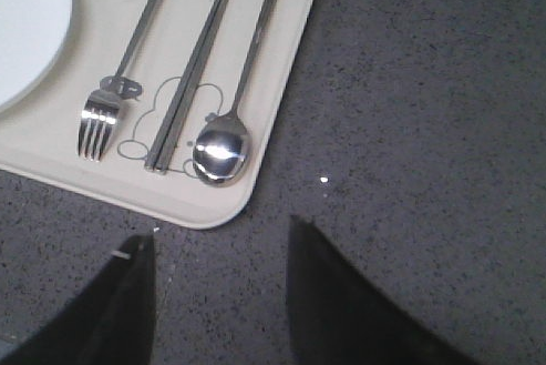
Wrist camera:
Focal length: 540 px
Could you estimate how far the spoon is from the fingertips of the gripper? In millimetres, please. 239
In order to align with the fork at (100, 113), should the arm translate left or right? left
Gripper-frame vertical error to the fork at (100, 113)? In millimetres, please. 53 down
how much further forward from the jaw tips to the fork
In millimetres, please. 248
